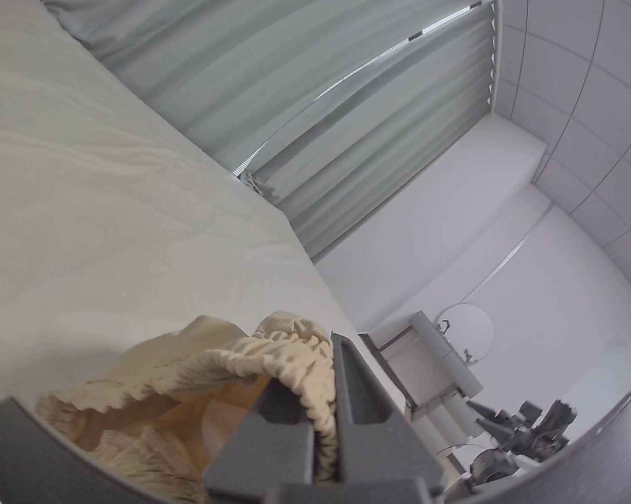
1. Does the surface at (x=456, y=153) fall at a range of less than 20 ft from the camera? Answer yes or no.
Yes.
2. The surface at (x=475, y=273) — depth in feet?
Approximately 7.3 ft.
3. Does the camera see the surface at (x=203, y=157) at a greater distance than the surface at (x=495, y=272)? Answer yes or no.
No.
4. I need the actual distance from the surface at (x=495, y=272) to the surface at (x=186, y=168), not the on-screen one. Answer in feet.
I get 9.6 ft.
5. What is the direct line distance between the surface at (x=475, y=273) and the surface at (x=203, y=157) in feet?
The distance is about 9.0 ft.
